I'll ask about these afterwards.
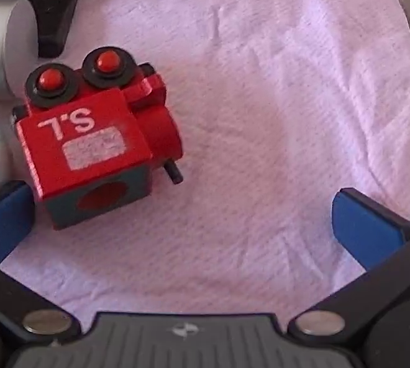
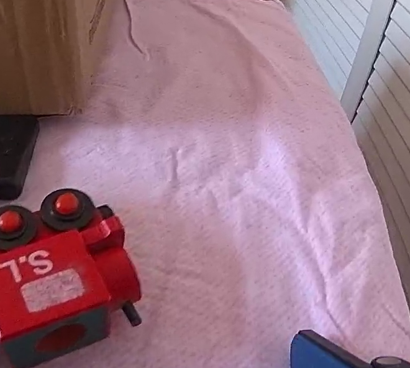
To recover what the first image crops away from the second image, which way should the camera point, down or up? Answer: up
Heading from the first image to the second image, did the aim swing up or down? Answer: up
